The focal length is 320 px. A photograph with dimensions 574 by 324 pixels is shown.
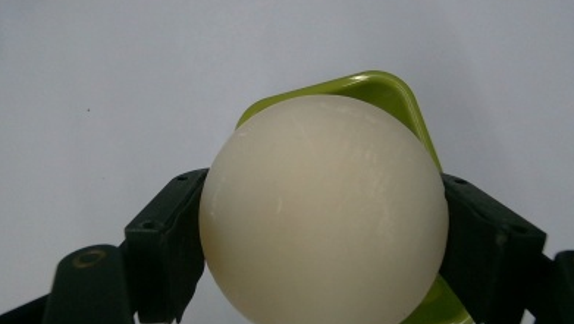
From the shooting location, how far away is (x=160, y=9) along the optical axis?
216mm

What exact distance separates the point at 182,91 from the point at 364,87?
114mm

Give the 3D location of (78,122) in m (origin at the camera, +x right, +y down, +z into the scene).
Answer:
(-0.133, -0.025, 0.202)

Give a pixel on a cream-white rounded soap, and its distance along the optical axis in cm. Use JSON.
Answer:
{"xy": [325, 216], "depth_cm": 6.8}

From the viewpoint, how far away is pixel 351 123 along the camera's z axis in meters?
0.074

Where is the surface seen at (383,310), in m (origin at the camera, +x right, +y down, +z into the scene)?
(0.021, 0.033, 0.070)

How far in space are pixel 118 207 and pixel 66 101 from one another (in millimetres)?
80

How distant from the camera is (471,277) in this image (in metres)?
0.073

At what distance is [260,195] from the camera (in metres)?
0.072

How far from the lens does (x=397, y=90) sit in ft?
0.528

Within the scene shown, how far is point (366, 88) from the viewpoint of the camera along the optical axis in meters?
0.166

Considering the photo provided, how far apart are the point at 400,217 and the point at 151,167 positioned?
0.165 m

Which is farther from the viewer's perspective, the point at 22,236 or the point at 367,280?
the point at 22,236

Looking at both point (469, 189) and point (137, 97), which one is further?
point (137, 97)

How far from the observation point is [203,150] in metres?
0.195

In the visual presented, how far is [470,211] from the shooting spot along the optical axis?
72 millimetres

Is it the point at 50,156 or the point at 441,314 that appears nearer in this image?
the point at 441,314

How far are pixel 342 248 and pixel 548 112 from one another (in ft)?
0.654
